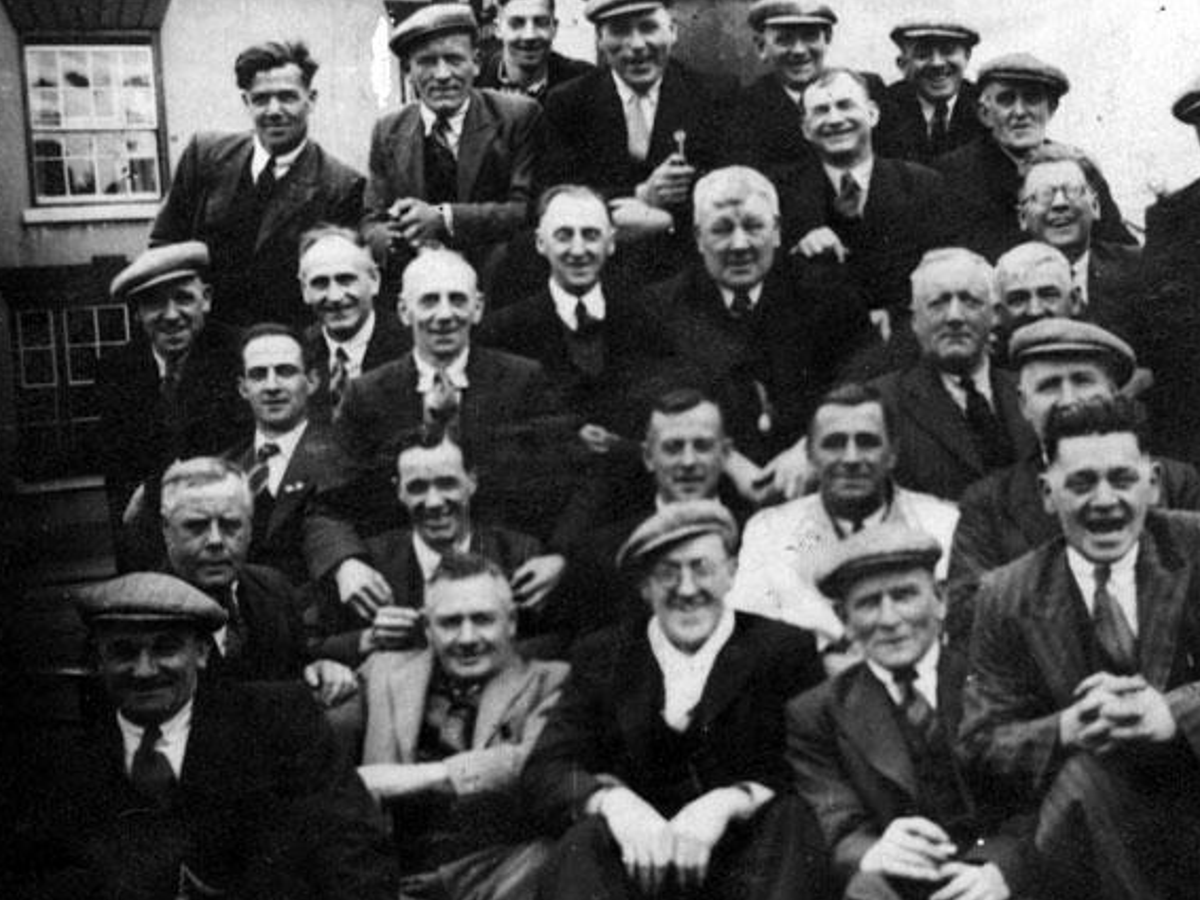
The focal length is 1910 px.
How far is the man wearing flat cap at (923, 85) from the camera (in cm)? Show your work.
Edge pixels: (928, 20), (928, 166)
Actual size ≈ 27.2 cm
Size in the image = 166 - 20 = 146 px
Distance = focal length × actual size / size in the image = 1910 × 27.2 / 146 = 355.8 cm
